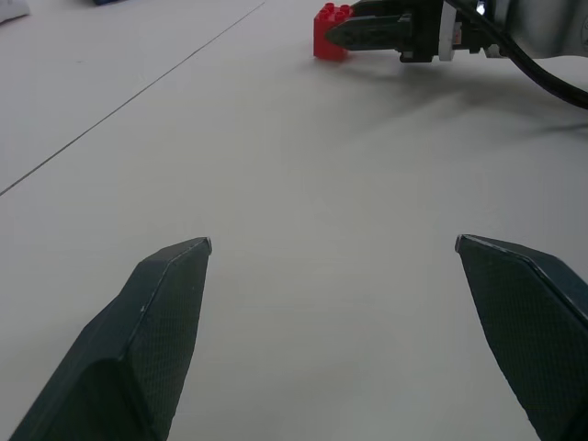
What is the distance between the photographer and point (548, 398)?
66 millimetres

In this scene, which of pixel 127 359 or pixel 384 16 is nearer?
pixel 127 359

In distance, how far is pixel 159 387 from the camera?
0.214 feet

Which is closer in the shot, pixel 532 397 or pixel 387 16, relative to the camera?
pixel 532 397

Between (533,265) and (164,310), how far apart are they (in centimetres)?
7.4

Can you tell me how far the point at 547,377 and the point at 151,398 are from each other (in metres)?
0.072

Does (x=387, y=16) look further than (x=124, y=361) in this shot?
Yes

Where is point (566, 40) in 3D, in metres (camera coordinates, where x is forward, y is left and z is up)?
(0.254, -0.193, 0.129)

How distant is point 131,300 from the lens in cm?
6.5

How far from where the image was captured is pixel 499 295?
8.1 cm

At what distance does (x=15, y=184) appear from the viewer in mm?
252

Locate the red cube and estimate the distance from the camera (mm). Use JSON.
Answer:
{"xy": [322, 46], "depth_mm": 346}

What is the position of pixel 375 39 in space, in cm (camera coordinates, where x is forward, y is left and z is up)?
(30.5, -6.9, 15.4)

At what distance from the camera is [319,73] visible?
1.095 ft

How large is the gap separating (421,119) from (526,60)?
0.272 feet

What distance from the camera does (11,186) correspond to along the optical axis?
0.824 ft

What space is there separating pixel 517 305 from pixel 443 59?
10.68 inches

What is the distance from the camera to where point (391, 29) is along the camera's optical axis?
0.291 m
